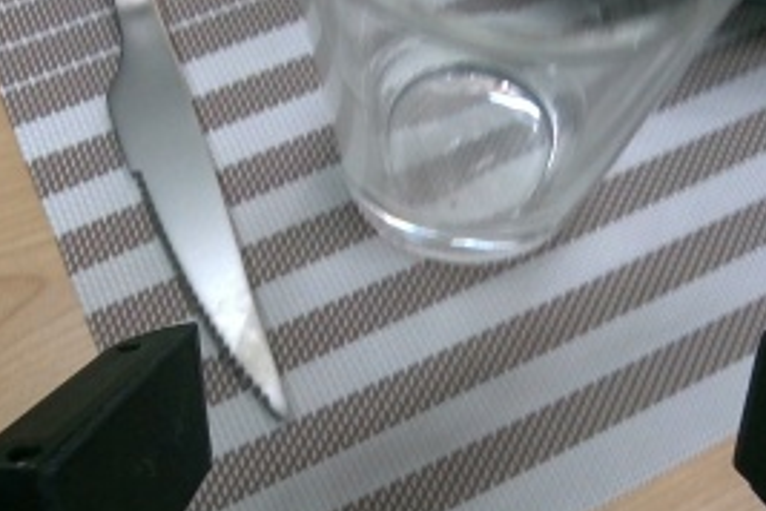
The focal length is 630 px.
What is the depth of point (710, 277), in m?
0.16
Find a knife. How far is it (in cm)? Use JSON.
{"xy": [159, 133], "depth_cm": 15.8}
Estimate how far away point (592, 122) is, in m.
0.17
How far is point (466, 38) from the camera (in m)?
0.17
